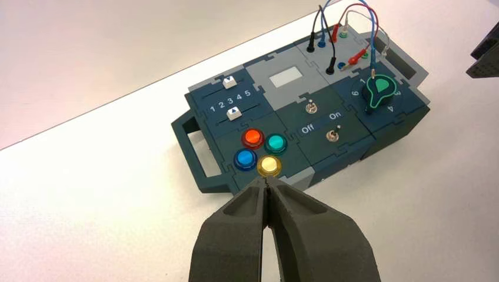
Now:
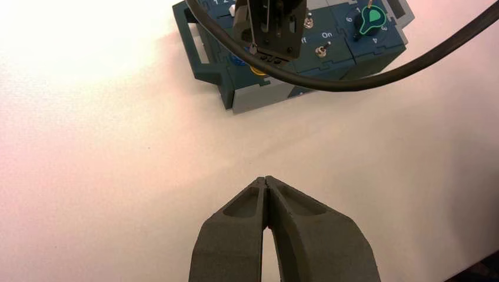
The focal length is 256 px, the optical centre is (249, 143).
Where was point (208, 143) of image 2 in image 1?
hidden
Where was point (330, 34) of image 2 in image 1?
[339, 113]
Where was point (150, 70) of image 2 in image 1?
[160, 184]
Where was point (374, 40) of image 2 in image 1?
[390, 108]
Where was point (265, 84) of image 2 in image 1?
hidden
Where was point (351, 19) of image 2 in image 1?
[357, 92]
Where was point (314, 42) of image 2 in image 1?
[322, 126]
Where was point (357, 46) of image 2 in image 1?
[372, 120]
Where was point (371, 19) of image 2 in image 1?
[380, 89]
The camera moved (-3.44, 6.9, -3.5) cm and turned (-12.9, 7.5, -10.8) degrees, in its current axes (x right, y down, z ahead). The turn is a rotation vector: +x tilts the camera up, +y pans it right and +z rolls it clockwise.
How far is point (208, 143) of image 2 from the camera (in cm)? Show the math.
Match in image 1: hidden, so can't triangulate
Depth ≈ 43.0 cm
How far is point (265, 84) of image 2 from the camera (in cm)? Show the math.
Match in image 1: hidden, so can't triangulate
Depth ≈ 37.1 cm
